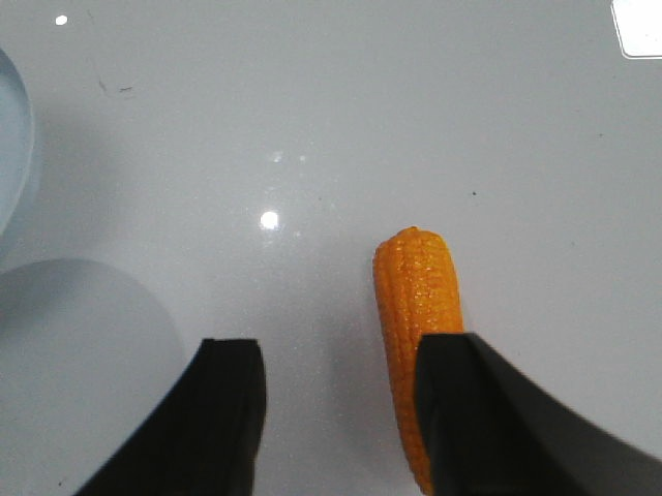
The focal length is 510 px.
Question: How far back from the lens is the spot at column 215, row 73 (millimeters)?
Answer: That's 404 mm.

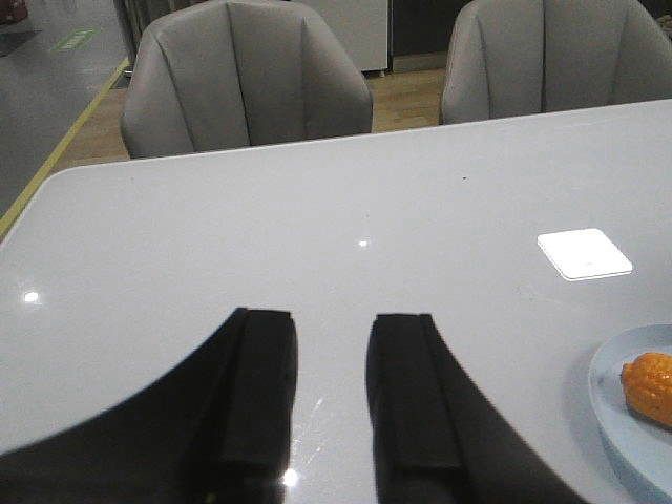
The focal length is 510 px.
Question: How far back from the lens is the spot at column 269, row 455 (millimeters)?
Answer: That's 73 mm.

